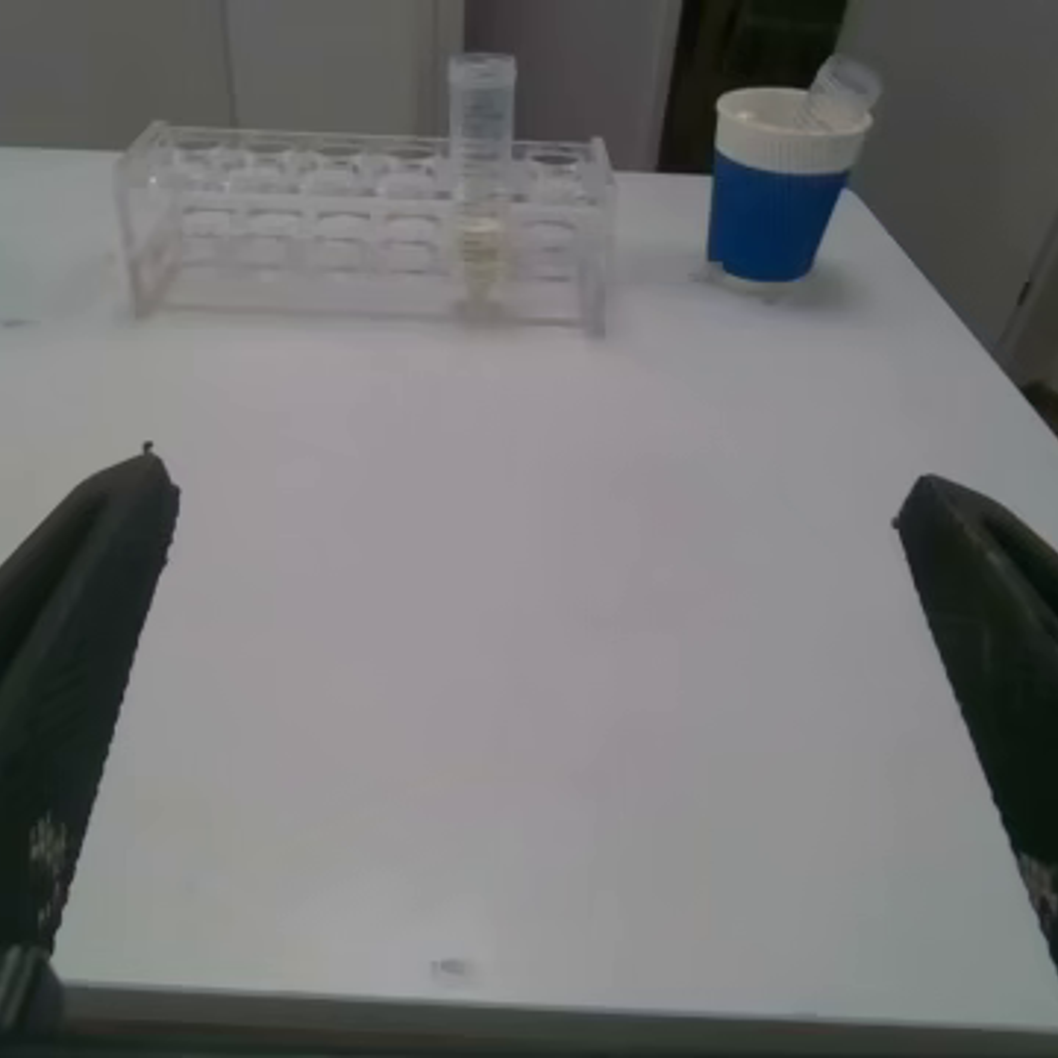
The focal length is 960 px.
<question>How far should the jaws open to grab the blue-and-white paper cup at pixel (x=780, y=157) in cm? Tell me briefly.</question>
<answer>I'd put it at 6 centimeters.</answer>
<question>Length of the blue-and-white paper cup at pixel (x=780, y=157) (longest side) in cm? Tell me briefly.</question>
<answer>10 centimeters end to end.</answer>
